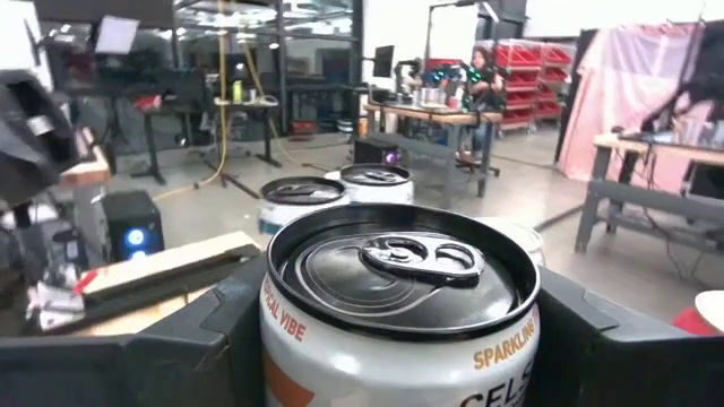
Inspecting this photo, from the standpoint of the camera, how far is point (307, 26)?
471.1cm

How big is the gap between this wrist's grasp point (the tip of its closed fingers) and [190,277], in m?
0.641

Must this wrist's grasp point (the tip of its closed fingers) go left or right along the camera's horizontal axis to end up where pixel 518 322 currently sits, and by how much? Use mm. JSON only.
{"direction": "right", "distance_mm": 17}

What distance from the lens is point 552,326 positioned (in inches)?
2.83

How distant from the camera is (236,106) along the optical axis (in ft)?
12.616

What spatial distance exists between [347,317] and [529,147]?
5.485 metres

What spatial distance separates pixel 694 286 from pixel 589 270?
1.776ft

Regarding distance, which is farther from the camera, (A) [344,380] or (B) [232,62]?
(B) [232,62]

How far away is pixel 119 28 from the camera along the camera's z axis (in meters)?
3.182

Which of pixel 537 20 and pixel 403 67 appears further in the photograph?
pixel 537 20

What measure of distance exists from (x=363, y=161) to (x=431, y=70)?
113.7cm

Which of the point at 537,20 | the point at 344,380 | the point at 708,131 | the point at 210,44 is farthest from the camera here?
the point at 537,20

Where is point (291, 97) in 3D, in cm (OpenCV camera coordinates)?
(-92.3, -138.0, 494.9)

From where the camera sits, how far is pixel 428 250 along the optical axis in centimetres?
7.7

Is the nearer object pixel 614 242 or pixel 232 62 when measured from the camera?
pixel 614 242

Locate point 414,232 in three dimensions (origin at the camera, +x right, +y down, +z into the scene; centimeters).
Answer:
(1.3, 0.8, 9.0)

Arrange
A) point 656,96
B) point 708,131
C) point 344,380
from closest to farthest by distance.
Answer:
point 344,380 → point 708,131 → point 656,96

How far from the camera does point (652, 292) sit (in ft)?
6.880

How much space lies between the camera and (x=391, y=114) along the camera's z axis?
146.25 inches

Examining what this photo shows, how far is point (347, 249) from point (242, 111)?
4.194 metres

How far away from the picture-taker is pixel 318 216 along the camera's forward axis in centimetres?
8.7

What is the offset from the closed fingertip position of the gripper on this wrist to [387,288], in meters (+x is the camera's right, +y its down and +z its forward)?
(-0.005, -0.002, -0.042)

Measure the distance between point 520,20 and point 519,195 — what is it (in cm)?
289.8

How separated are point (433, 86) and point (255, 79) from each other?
1.987 metres

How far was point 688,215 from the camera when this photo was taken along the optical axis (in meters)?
2.092

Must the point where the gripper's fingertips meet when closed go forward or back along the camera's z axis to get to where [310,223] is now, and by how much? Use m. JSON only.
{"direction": "back", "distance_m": 0.023}

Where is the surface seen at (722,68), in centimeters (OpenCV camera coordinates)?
(269.1, -97.5, 270.3)
